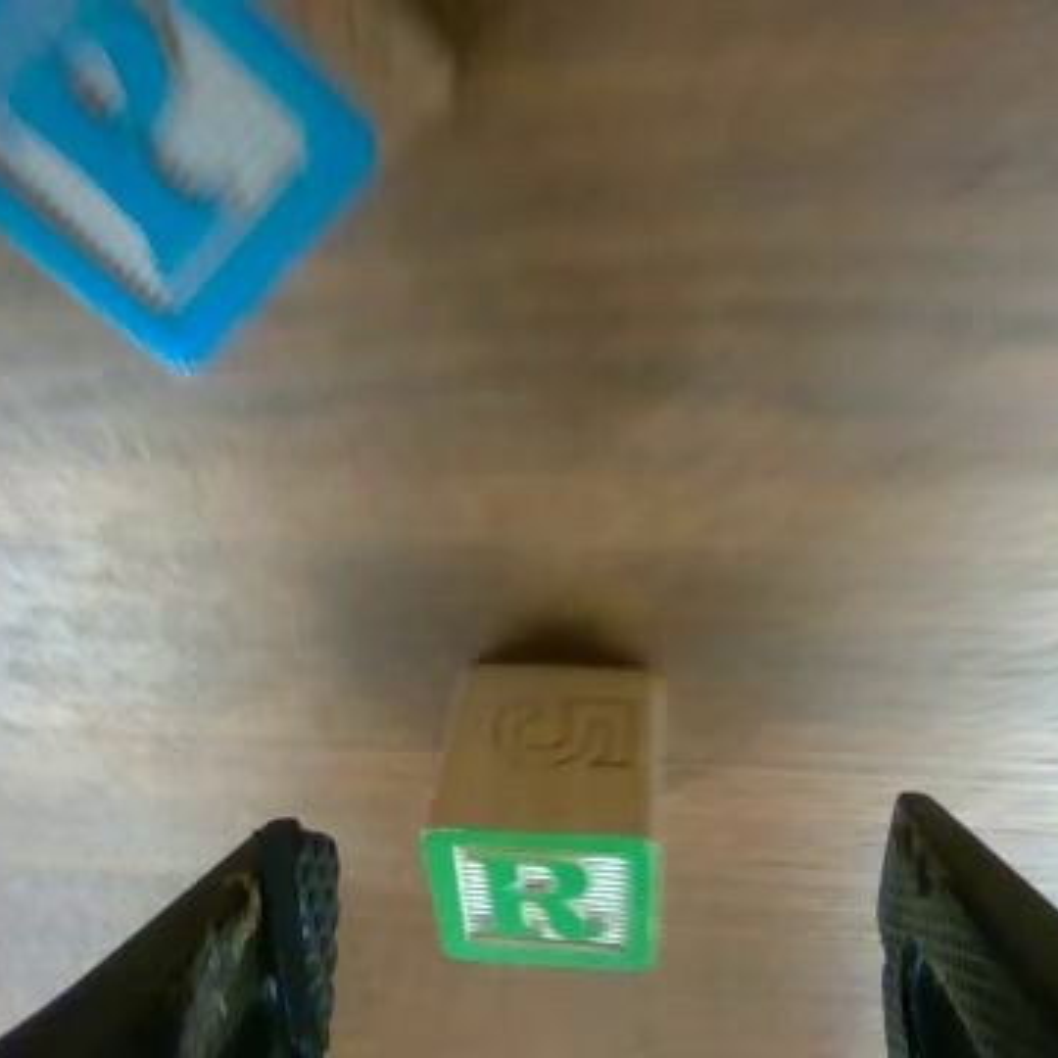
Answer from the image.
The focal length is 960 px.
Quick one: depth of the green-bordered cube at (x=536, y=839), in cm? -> 11.1
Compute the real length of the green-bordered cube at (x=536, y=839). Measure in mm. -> 39
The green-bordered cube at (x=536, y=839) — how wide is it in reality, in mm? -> 26
